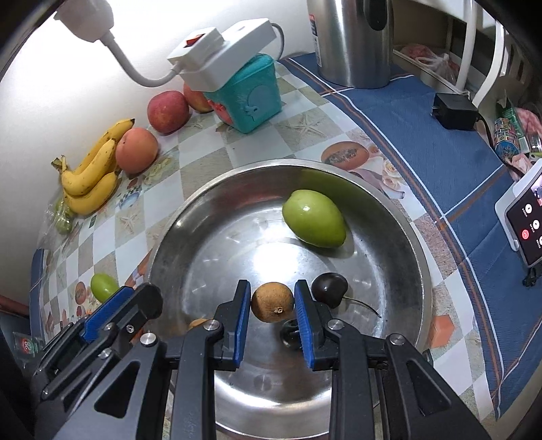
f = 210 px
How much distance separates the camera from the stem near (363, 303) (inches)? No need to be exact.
The depth is 6 in.
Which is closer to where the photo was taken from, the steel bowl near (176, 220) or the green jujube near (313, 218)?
That's the green jujube.
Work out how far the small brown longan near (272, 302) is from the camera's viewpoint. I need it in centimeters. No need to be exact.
11 cm.
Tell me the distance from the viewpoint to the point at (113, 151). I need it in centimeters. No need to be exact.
25 cm or so.
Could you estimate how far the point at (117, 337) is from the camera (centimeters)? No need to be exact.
Around 7 cm.
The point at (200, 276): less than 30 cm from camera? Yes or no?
yes
